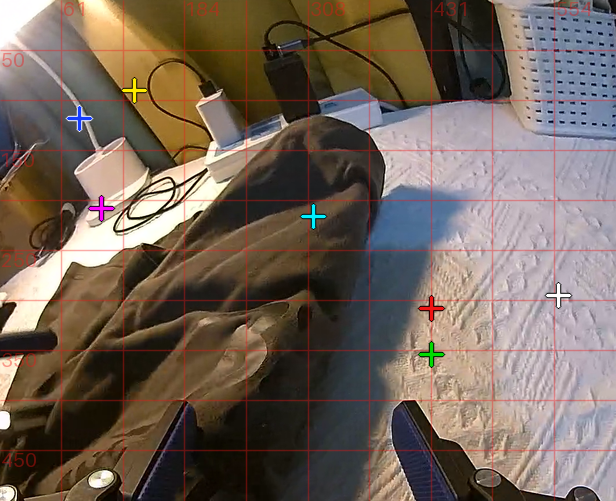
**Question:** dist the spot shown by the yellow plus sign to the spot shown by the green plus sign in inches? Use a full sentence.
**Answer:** A string stretched from the spot shown by the yellow plus sign to the spot shown by the green plus sign would measure 17.0 in.

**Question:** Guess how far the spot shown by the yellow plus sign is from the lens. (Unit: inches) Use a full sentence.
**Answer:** The image puts the spot shown by the yellow plus sign at a depth of 14.8 in.

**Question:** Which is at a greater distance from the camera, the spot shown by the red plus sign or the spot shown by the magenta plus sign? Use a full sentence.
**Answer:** Of the spot shown by the red plus sign and the spot shown by the magenta plus sign, the one with the larger depth is the spot shown by the magenta plus sign.

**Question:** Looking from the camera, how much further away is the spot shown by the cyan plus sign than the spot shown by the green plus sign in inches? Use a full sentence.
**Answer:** Seen from the camera, the spot shown by the cyan plus sign lies further off than the spot shown by the green plus sign by about 1.6 in.

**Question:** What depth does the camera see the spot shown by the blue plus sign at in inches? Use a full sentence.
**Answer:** Judging by eye, the spot shown by the blue plus sign is 15.7 in from the camera.

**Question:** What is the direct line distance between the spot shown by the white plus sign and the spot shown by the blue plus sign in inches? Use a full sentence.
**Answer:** The estimated distance from the spot shown by the blue plus sign to the spot shown by the white plus sign is 21.6 in.

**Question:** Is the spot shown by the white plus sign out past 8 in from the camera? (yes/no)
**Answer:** No.

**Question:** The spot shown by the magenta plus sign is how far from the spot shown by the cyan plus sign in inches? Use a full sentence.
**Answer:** The spot shown by the magenta plus sign lies at a distance from the spot shown by the cyan plus sign of about 14.7 in.

